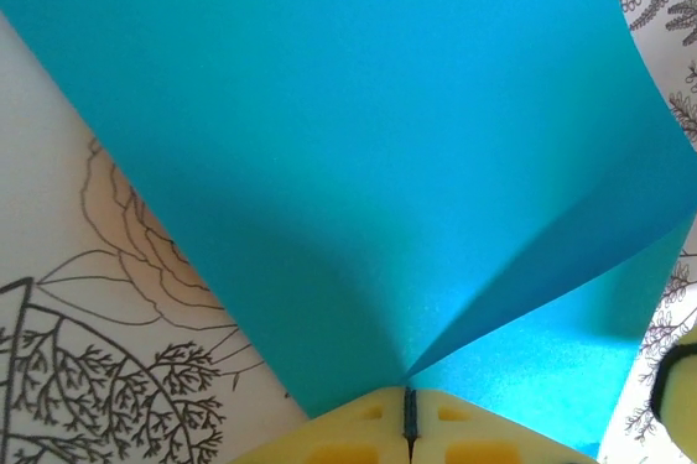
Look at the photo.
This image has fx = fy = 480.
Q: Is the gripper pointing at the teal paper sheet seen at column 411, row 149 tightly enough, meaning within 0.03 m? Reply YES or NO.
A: NO
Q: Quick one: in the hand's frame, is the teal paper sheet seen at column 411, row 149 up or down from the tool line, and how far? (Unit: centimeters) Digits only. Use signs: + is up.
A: 4.8
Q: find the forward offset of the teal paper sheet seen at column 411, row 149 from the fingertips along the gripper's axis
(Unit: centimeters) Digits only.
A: 1.5
